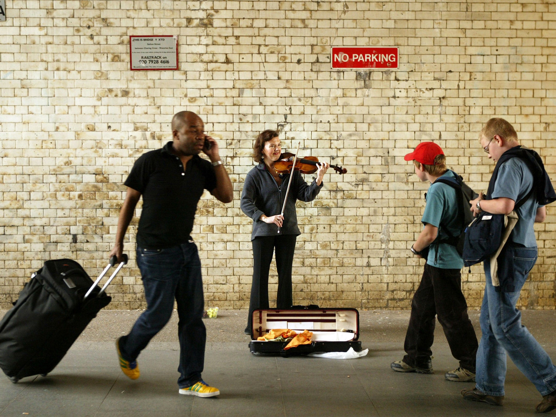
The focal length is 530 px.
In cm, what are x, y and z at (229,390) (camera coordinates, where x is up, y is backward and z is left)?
(-129, -374, 34)

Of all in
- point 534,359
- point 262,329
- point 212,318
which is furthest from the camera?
point 212,318

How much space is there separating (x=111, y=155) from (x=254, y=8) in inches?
96.1

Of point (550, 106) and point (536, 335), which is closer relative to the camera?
point (536, 335)

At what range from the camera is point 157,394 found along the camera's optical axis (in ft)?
11.9

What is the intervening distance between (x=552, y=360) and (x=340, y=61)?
3.90 metres

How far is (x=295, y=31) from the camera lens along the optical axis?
6.28m

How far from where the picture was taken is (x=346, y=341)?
459cm

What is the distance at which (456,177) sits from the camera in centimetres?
394

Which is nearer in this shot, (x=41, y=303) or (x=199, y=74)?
(x=41, y=303)

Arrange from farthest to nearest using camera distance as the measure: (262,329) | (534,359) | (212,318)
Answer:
1. (212,318)
2. (262,329)
3. (534,359)

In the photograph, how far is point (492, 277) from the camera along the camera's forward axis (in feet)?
10.9

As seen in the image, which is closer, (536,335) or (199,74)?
(536,335)

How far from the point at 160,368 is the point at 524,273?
109 inches

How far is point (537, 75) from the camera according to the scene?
638cm

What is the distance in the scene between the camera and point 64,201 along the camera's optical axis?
6336mm

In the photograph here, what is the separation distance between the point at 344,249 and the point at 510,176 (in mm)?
3321

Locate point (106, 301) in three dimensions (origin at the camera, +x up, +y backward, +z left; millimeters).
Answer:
(-648, -3662, 1191)

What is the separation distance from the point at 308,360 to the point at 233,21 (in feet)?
13.2

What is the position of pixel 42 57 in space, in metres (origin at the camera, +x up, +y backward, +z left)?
(1.78, -6.22, 2.78)

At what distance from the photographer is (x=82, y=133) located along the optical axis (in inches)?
248

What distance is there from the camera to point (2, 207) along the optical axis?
20.7 ft

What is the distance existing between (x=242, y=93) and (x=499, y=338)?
13.6ft
